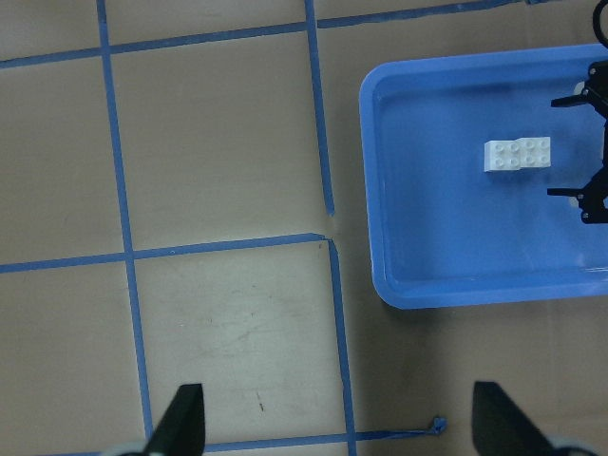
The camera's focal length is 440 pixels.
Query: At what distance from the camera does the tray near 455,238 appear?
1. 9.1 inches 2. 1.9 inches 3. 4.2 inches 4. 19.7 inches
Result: 4.
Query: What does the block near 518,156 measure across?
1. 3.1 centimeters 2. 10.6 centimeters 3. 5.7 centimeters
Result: 1.
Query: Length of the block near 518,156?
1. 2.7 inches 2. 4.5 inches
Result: 1.
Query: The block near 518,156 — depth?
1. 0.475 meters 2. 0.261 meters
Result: 1.
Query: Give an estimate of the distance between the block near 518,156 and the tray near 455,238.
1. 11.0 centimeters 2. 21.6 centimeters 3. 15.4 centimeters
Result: 1.
